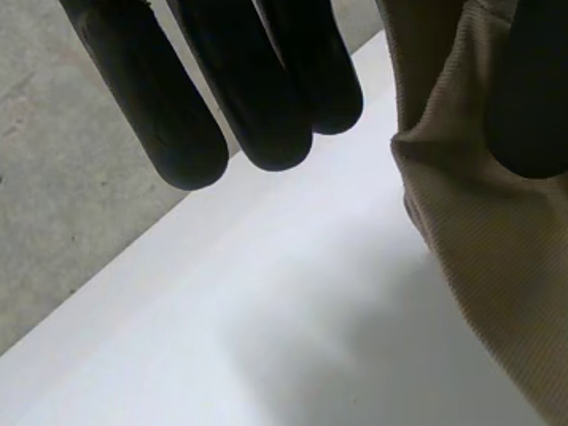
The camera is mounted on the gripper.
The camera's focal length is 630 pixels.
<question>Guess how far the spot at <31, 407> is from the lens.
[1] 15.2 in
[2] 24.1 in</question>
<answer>[1]</answer>
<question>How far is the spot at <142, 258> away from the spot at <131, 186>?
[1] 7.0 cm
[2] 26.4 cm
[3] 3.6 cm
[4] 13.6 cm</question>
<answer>[1]</answer>
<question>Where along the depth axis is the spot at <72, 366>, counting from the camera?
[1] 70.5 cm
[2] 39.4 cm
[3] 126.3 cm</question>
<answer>[2]</answer>
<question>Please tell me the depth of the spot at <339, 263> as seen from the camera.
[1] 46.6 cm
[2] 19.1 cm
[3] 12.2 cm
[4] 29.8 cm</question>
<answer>[4]</answer>
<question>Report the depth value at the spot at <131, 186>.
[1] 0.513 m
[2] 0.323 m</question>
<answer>[1]</answer>
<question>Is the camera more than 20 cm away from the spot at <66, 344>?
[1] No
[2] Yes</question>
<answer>[2]</answer>
